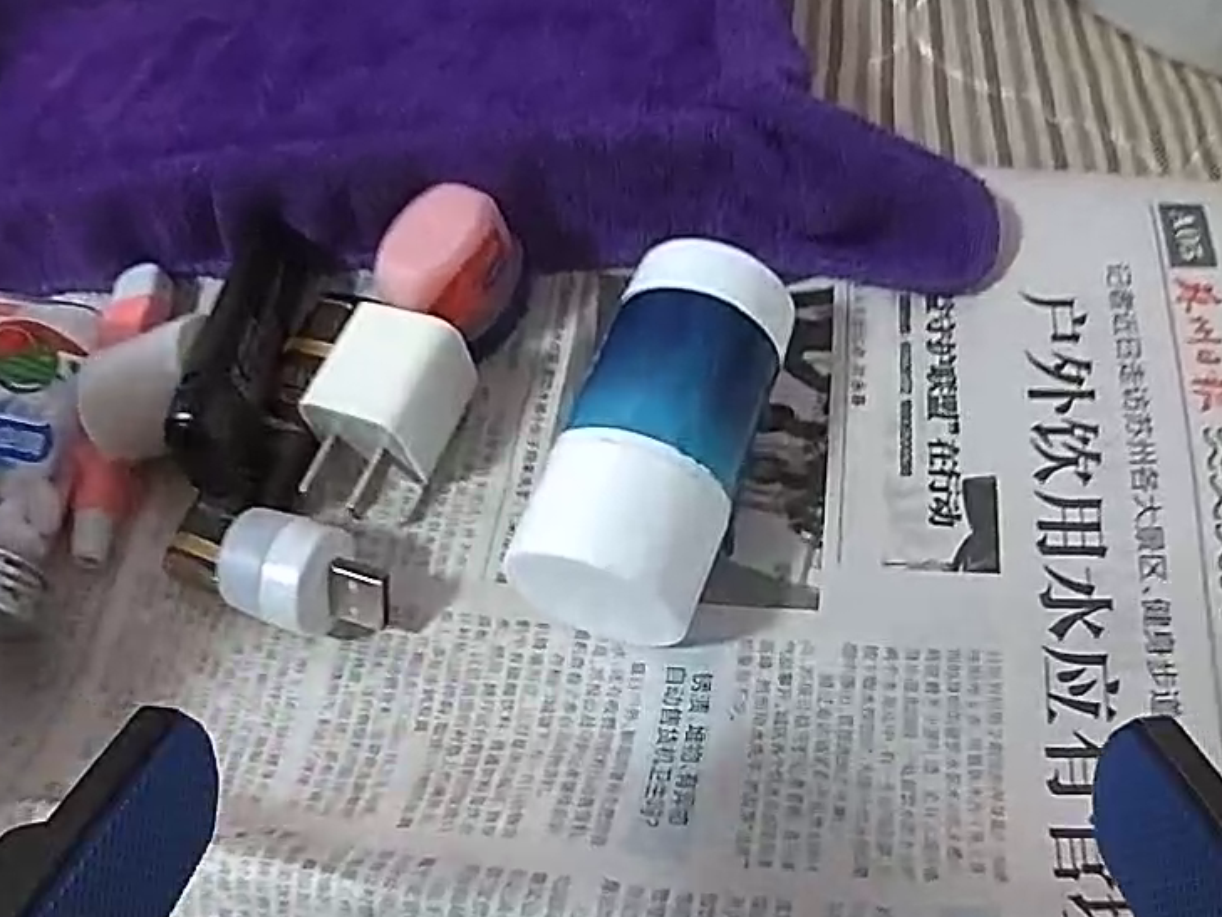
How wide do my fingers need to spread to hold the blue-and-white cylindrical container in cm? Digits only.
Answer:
3.4
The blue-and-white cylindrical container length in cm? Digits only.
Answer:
8.0
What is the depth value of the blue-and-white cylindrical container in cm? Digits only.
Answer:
17.5
